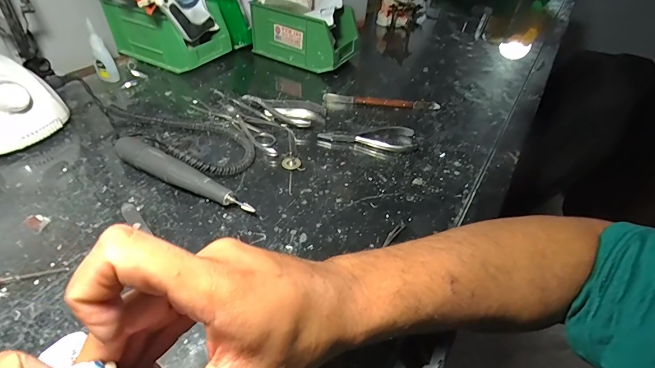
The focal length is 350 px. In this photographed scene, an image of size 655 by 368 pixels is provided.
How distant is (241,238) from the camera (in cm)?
32.4

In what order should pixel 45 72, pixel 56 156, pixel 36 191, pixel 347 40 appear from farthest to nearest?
pixel 347 40, pixel 45 72, pixel 56 156, pixel 36 191

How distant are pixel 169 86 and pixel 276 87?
0.651ft

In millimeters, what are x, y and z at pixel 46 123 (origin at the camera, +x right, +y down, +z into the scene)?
(-321, -70, 396)

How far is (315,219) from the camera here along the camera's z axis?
34.9 centimetres

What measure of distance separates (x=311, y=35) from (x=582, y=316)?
0.500m

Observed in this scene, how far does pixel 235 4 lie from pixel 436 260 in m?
0.548

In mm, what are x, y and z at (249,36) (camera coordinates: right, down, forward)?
(-137, -258, 606)

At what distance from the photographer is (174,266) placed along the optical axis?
0.137 metres

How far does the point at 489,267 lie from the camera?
237mm

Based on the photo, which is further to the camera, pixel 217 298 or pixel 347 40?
pixel 347 40

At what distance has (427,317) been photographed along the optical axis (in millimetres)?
210

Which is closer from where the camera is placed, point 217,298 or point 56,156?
point 217,298

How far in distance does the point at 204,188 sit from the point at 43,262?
141 mm

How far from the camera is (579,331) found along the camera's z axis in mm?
255

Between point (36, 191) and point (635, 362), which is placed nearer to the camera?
point (635, 362)

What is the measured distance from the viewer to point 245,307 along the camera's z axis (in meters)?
0.147

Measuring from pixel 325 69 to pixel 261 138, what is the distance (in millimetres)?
211

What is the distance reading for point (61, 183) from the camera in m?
0.359

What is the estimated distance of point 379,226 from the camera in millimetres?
347

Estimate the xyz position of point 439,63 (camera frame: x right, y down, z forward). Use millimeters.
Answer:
(209, -225, 649)

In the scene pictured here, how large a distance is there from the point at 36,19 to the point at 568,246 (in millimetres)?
687

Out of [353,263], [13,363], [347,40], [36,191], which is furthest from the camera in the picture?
[347,40]
